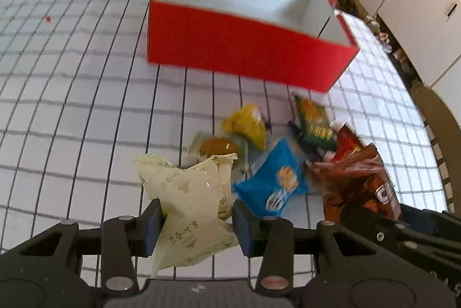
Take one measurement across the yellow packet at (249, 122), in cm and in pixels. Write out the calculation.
Actual size ~ 3.7 cm
Opposite edges: (243, 136), (257, 106)
Size in pixels = sqrt((257 - 243)**2 + (136 - 106)**2) = 33 px
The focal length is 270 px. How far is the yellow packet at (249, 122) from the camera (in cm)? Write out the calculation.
Distance = focal length * actual size / size in pixels = 270 * 3.7 / 33 = 30.3 cm
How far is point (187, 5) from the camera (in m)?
0.264
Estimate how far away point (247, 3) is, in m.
0.459
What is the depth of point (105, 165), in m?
0.277
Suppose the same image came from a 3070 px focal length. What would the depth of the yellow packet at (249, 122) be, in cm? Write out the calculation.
Distance = focal length * actual size / size in pixels = 3070 * 3.7 / 33 = 344.2 cm
